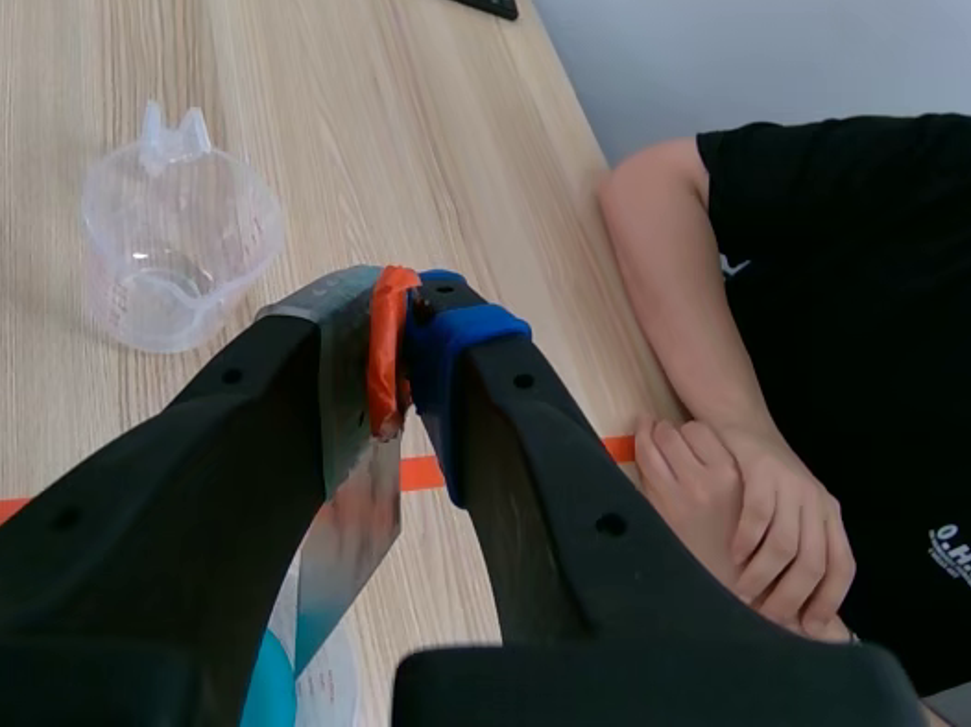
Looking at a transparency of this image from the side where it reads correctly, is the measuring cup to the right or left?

Left

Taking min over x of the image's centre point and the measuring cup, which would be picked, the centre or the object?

The object

